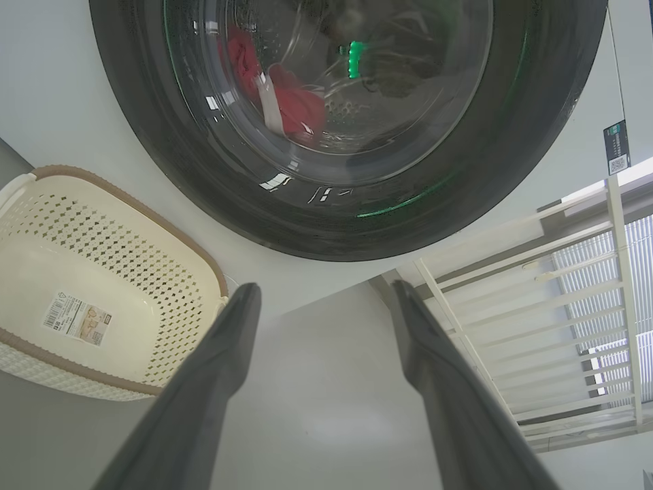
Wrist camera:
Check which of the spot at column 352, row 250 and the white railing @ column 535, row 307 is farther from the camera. The white railing @ column 535, row 307.
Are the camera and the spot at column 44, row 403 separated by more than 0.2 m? Yes.
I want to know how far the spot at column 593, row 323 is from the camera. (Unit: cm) Around 175.1 cm.
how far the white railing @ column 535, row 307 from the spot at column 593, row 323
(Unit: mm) Around 337 mm.
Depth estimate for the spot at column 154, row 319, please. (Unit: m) Around 0.551 m.
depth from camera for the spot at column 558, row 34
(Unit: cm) Around 30.3 cm.
